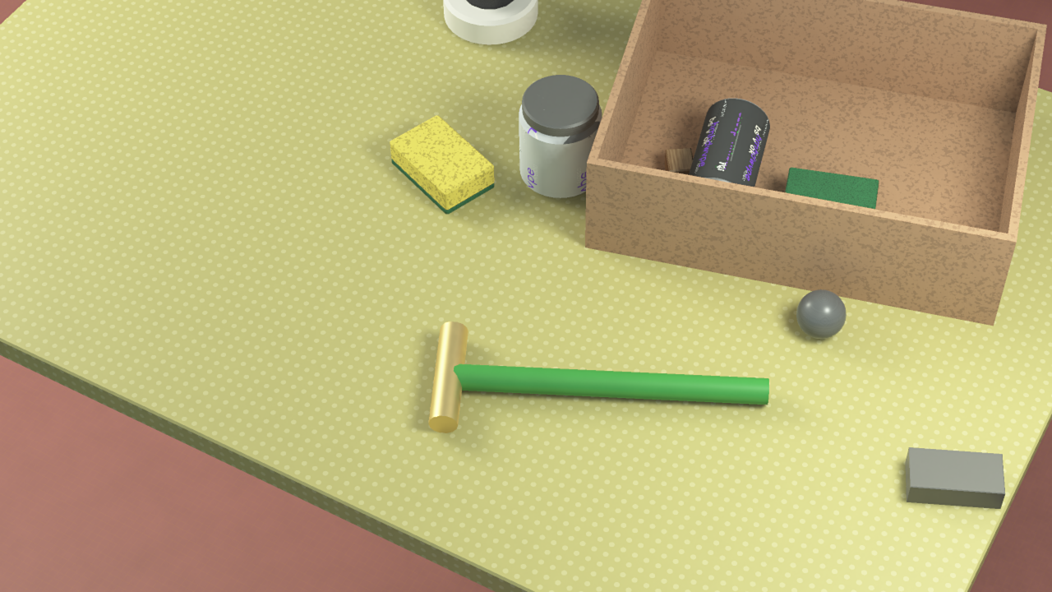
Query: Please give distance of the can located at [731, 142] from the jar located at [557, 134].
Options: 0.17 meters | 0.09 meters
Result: 0.17 meters
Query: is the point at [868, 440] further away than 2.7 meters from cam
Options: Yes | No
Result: No
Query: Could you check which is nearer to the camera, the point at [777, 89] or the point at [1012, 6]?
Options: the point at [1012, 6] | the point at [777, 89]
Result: the point at [777, 89]
